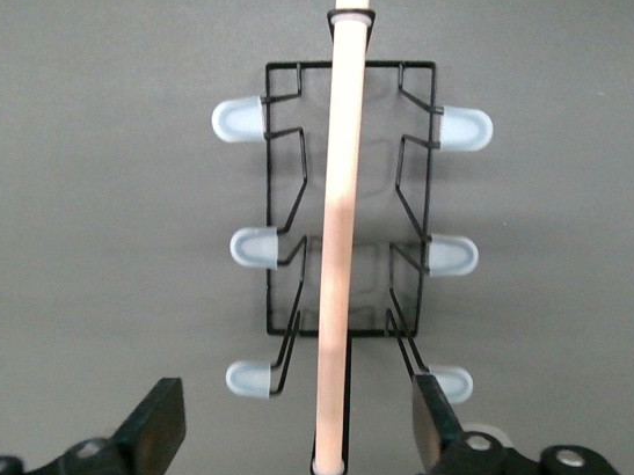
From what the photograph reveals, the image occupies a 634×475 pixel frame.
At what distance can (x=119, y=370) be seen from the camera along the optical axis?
423mm

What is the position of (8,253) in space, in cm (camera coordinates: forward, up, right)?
(40.4, -1.4, -27.5)

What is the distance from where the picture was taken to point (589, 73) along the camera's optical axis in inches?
13.43

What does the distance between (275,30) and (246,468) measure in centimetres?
40.0

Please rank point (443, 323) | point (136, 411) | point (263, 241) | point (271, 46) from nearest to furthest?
point (136, 411)
point (263, 241)
point (271, 46)
point (443, 323)

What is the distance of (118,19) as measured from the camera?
35.5 centimetres

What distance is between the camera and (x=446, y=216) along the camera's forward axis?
1.222ft

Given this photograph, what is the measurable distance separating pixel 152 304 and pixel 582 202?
1.245 ft

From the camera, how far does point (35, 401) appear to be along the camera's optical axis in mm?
437

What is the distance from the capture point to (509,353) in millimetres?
395

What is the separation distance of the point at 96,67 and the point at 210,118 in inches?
3.90

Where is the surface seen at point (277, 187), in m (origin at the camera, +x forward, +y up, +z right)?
(0.376, 0.042, -0.033)

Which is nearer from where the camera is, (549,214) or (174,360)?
(549,214)

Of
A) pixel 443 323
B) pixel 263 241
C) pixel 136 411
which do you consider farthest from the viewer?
pixel 443 323

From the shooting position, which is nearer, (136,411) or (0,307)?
(136,411)

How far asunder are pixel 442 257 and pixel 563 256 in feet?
0.675

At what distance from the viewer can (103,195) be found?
387mm

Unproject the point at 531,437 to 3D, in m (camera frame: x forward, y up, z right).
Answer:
(0.411, -0.187, 0.201)

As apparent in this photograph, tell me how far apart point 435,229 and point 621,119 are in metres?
0.168

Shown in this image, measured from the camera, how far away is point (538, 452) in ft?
1.359

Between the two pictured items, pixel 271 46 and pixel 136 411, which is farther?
pixel 271 46

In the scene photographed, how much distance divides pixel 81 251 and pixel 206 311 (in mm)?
121

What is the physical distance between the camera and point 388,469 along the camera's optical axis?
1.406 feet
